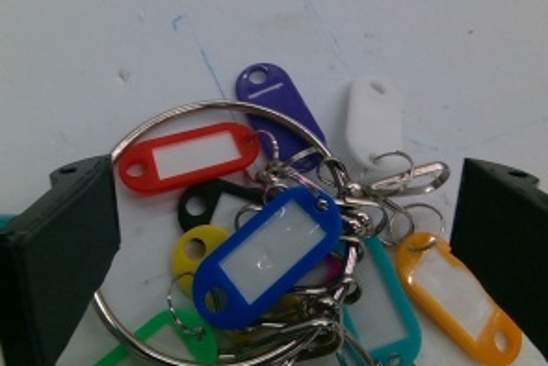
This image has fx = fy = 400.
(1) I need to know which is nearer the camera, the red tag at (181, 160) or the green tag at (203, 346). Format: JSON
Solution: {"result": "green tag"}
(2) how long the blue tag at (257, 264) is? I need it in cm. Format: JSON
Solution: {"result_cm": 4.7}
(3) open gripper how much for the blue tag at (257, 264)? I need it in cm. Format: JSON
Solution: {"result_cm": 2.1}
